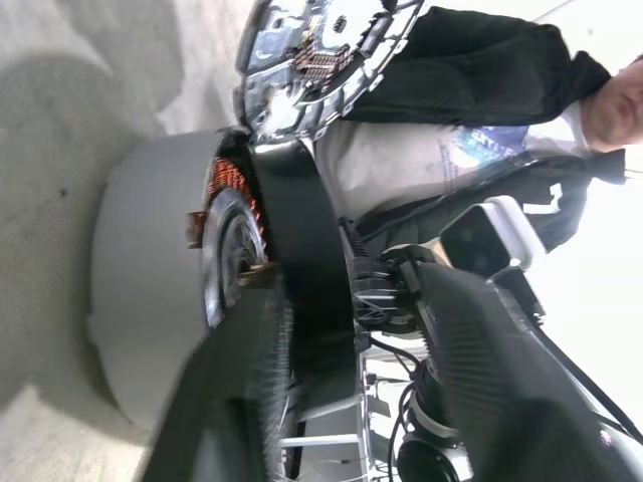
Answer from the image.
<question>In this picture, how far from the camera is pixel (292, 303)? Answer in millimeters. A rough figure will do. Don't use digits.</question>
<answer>One hundred nine millimetres</answer>
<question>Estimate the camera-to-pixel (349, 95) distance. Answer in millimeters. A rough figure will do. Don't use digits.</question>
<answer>One hundred sixty-five millimetres</answer>
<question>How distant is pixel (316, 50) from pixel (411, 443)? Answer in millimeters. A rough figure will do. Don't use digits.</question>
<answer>Three hundred sixty-eight millimetres</answer>
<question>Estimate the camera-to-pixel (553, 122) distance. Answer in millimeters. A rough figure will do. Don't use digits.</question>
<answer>Eight hundred forty-nine millimetres</answer>
